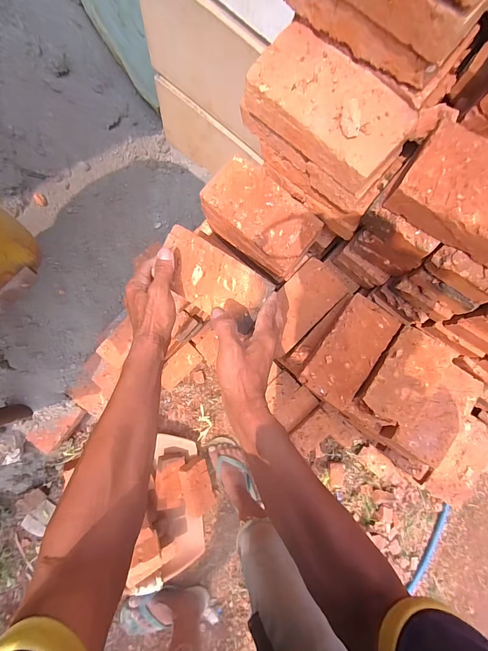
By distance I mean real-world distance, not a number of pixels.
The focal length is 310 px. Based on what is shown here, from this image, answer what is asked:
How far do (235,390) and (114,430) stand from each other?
127mm

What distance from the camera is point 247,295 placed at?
398mm

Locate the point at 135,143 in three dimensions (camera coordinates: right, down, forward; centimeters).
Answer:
(-33.7, -56.6, 96.6)

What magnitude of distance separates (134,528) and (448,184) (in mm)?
432

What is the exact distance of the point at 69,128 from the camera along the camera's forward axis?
82.9 cm

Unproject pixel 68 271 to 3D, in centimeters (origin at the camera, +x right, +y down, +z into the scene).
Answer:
(-48.6, -14.9, 85.9)

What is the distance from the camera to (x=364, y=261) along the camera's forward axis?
460 mm

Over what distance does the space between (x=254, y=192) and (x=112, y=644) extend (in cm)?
126.8

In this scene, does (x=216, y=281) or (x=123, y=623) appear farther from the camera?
(x=123, y=623)

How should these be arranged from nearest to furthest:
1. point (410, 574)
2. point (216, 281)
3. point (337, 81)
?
point (337, 81)
point (216, 281)
point (410, 574)

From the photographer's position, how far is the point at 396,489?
1131mm

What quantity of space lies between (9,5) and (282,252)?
39.60 inches

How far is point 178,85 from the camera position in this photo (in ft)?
2.49

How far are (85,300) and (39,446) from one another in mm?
442

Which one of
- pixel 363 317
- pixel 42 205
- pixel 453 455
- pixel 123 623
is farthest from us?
pixel 123 623

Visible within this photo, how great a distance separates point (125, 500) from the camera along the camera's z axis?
0.29 meters

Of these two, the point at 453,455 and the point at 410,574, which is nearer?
the point at 453,455

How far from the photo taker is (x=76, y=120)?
33.10 inches

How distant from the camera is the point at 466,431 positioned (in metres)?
0.56

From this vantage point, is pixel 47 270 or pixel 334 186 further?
pixel 47 270

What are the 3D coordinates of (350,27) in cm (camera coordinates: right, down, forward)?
(9.1, -25.5, 26.6)

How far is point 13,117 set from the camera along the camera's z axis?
2.415 feet

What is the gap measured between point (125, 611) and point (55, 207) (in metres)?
1.17
